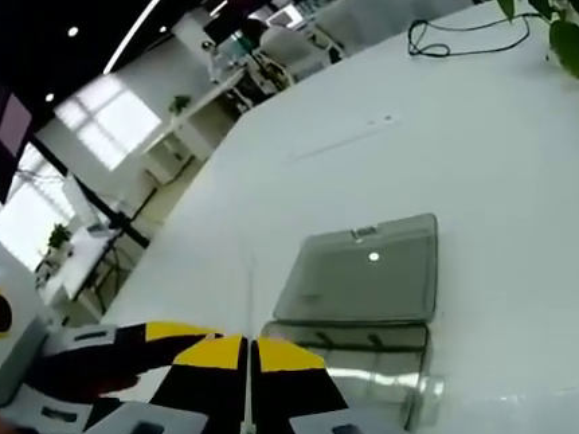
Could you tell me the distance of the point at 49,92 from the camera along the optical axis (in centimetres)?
315.5

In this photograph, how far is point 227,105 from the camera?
397.8cm

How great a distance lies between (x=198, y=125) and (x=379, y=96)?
11.174 ft

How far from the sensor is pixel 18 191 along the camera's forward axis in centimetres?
287.4

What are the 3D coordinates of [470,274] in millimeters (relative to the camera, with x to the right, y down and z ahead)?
(173, 54, 226)

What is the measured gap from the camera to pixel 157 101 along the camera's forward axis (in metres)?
4.724

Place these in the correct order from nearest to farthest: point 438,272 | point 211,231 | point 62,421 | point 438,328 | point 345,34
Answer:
1. point 62,421
2. point 438,328
3. point 438,272
4. point 211,231
5. point 345,34

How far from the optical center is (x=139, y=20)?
350.9 cm

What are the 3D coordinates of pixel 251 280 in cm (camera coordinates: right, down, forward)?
(-5.4, 9.3, 41.0)

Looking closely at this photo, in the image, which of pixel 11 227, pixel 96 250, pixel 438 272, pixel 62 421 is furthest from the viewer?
pixel 11 227

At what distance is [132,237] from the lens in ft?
3.095

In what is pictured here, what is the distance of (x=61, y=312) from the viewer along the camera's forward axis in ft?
7.695

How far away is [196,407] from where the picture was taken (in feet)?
0.196

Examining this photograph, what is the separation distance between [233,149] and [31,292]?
4116 mm

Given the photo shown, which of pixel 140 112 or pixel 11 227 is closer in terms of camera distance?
pixel 11 227

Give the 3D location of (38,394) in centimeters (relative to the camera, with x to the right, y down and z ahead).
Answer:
(-13.5, 10.3, 8.7)

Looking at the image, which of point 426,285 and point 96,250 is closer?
point 426,285

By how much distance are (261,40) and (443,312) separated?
2.152m

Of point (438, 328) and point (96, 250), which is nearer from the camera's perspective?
point (438, 328)

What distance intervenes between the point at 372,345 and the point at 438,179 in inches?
8.56

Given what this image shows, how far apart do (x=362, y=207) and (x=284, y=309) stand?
176 millimetres

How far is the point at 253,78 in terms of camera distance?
3787 millimetres

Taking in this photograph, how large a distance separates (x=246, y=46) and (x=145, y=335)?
372.2cm
